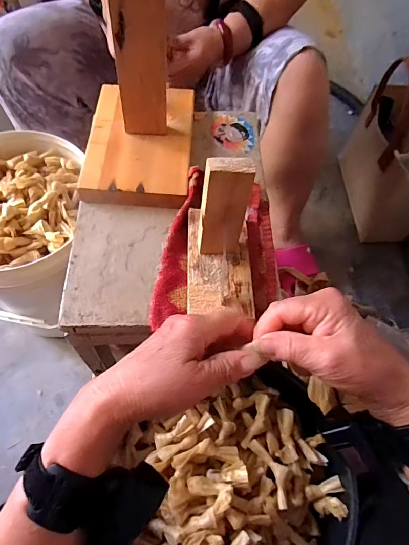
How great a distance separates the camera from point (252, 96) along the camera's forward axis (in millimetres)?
688

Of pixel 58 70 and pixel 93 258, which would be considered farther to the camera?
pixel 58 70

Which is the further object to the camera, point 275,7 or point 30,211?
point 275,7

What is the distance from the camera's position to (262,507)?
1.414 ft

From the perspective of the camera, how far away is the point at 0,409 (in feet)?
2.50

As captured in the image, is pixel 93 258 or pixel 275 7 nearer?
pixel 93 258

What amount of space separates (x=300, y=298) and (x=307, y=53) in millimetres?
500

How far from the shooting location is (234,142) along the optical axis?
1.809 feet

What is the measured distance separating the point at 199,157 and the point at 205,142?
0.03 meters

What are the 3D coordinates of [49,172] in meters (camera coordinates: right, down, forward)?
(-0.286, -0.183, 0.665)

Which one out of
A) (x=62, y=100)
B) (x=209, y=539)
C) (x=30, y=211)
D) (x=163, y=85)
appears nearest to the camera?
(x=209, y=539)

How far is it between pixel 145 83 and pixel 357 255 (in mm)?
768

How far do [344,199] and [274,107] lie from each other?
55.9cm

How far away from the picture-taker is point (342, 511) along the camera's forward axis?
0.43m

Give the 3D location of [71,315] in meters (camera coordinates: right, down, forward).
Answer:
(-0.148, 0.049, 0.397)

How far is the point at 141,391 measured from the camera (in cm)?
24.4

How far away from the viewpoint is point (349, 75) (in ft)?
4.75

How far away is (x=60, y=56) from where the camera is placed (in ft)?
2.28

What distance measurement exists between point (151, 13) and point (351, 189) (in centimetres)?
85.2

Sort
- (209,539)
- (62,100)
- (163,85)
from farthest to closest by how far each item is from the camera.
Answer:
1. (62,100)
2. (163,85)
3. (209,539)

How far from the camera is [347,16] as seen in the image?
1.43 m

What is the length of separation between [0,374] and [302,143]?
2.647ft

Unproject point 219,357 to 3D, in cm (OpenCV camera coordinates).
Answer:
(1.0, 6.3, 26.7)
